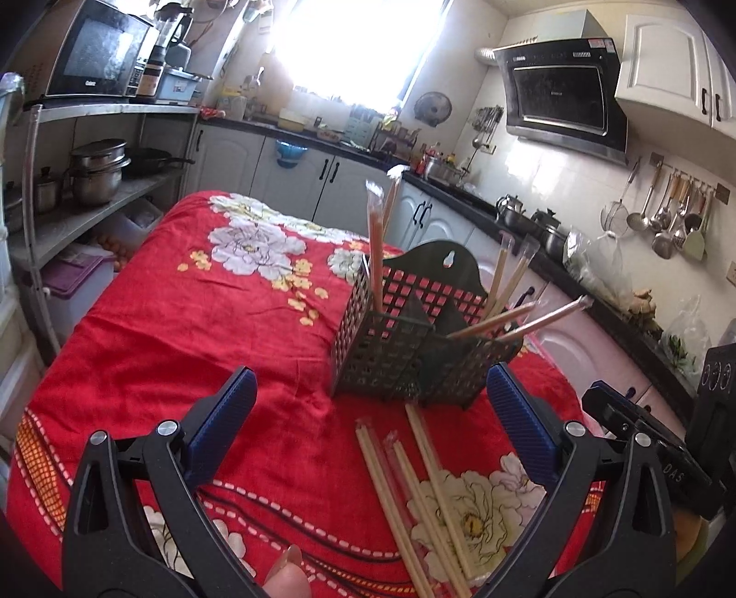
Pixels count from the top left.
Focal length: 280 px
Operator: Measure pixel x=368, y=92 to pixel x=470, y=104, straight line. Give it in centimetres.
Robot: 85.2 cm
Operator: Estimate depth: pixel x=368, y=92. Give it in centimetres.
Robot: 176.7 cm
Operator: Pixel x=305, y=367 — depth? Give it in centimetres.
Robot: 27.0 cm
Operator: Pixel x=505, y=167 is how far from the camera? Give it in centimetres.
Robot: 152.0 cm
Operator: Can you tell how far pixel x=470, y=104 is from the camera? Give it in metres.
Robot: 1.851 m
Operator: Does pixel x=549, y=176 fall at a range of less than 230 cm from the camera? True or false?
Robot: True
